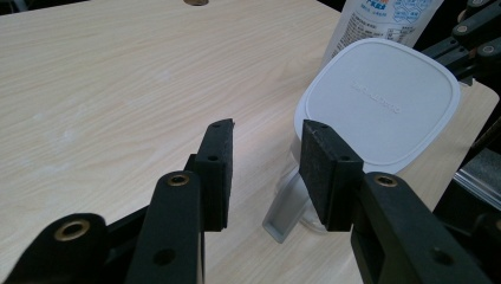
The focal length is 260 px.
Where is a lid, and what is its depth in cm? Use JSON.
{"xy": [383, 94], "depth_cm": 15.2}
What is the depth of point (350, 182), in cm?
8.1
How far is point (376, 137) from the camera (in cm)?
14.8
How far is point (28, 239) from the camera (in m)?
0.20
